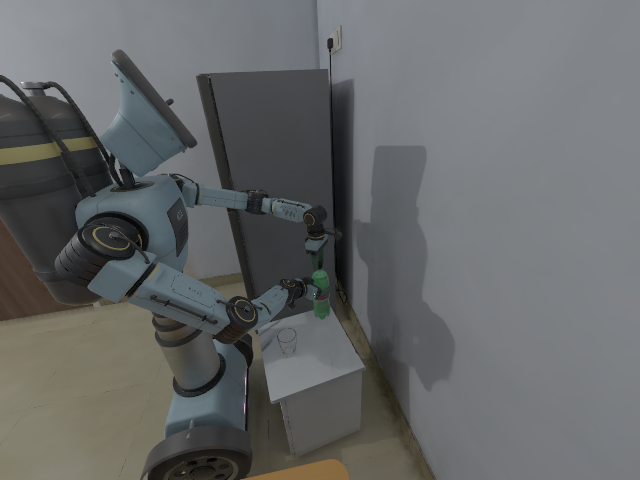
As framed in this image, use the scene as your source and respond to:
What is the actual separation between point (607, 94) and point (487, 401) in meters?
0.63

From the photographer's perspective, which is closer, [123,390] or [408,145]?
[408,145]

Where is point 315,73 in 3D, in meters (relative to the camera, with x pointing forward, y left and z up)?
(1.059, 0.018, 0.682)

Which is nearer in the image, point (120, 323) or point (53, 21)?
point (53, 21)

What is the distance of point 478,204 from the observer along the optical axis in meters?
0.55

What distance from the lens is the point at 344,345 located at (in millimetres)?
1028

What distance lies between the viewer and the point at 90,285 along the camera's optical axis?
0.49 metres

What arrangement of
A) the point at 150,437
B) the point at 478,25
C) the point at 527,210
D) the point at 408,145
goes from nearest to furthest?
the point at 527,210 → the point at 478,25 → the point at 408,145 → the point at 150,437

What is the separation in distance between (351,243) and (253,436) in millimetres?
1045

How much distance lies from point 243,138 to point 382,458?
1.45 meters

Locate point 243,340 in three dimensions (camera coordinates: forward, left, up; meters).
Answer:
(1.267, 0.375, -0.492)

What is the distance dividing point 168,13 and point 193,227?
1236 millimetres

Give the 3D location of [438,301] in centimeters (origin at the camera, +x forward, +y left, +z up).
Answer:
(74.3, -34.0, -17.7)

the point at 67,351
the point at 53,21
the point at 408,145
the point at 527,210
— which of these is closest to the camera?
the point at 527,210

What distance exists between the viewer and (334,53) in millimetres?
1316

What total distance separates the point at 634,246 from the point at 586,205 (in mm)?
72

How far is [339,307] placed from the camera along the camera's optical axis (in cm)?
185.1

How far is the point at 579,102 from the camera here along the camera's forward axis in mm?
352

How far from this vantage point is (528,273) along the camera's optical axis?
1.511 feet

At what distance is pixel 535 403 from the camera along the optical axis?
1.591 feet

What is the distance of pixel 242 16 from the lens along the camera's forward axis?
1442 millimetres

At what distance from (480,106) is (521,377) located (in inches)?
21.16

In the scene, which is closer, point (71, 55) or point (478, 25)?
point (478, 25)
